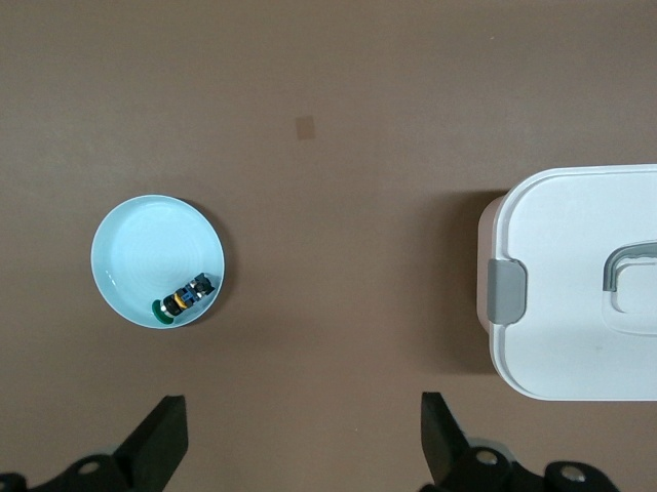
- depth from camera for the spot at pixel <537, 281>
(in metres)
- 0.389 m
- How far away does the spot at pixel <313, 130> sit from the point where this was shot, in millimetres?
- 529 mm
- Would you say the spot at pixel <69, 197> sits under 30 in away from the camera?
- Yes
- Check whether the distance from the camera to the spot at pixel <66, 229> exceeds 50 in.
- No
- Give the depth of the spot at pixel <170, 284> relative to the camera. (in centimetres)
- 55.9 cm
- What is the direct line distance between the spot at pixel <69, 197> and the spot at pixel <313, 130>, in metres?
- 0.354 m
